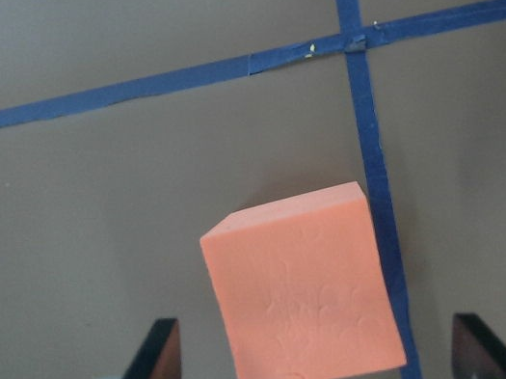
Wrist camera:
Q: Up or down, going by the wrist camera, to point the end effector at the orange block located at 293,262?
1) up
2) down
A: 1
